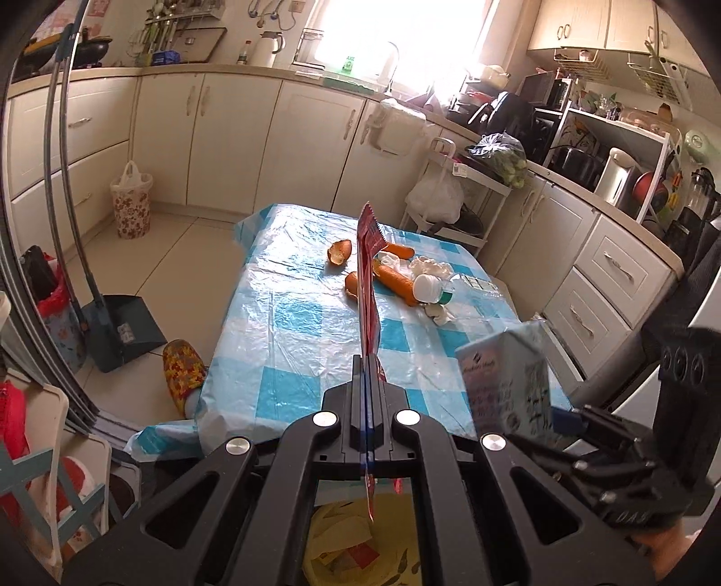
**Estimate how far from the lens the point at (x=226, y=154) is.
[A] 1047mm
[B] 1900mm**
A

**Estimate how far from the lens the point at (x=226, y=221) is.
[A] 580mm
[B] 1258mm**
B

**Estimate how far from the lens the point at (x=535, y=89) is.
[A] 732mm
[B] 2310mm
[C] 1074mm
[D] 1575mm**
C

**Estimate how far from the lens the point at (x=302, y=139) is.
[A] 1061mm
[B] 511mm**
A

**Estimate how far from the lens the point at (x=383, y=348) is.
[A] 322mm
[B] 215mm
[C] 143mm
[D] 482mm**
A

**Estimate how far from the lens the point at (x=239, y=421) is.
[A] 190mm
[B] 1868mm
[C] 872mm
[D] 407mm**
A

